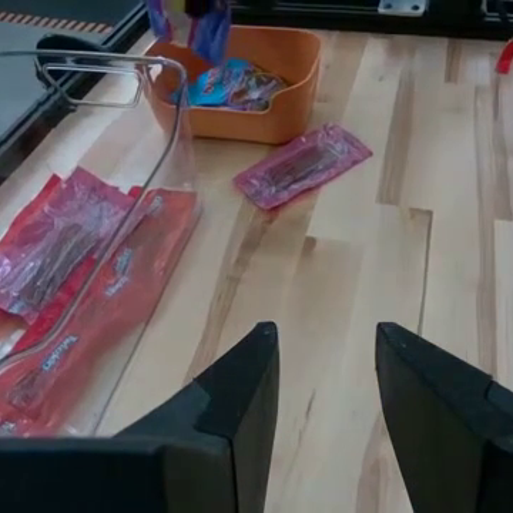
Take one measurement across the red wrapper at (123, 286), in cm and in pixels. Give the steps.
True size ≈ 19.3 cm
Edges: (7, 427), (195, 201)
Size in the image = sqrt((195 - 7)^2 + (427 - 201)^2) = 294 px
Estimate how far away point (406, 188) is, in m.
0.361
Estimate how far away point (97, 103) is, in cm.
46.7
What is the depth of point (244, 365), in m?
0.081
